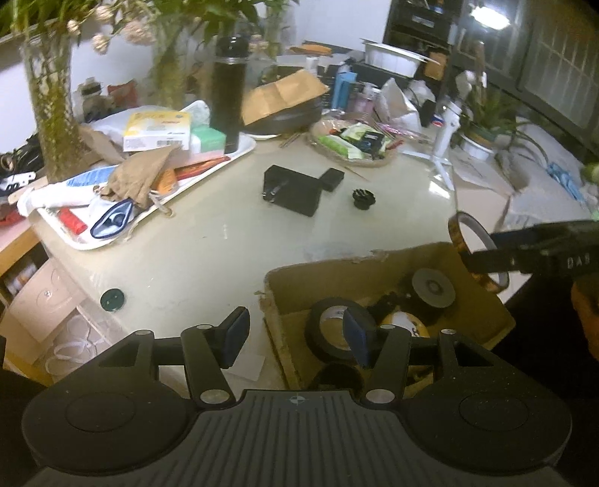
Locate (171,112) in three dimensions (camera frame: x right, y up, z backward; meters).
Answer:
(-0.231, 0.240, -0.430)

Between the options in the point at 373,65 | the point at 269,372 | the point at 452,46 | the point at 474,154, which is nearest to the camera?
the point at 269,372

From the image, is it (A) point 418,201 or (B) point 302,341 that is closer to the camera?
(B) point 302,341

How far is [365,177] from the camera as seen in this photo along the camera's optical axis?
56.2 centimetres

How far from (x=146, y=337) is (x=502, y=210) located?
1611 mm

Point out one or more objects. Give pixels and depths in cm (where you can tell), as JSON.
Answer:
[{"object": "cardboard box", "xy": [484, 311], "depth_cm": 25.6}, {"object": "amber tape ring", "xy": [459, 237]}]

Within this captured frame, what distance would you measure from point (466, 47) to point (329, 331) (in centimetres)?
242.3

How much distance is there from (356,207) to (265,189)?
0.160 m

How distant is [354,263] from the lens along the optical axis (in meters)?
0.268

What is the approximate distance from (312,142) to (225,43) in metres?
0.310

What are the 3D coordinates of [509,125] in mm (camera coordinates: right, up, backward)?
(1387, 784, -1334)

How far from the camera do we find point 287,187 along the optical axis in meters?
0.407

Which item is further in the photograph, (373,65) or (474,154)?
(474,154)

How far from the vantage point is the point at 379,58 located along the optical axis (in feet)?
2.733

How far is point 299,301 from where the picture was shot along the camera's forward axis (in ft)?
0.906

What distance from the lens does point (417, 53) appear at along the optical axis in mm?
1184

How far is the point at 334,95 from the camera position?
2.762ft

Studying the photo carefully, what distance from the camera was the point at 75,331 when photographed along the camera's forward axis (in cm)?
59.2
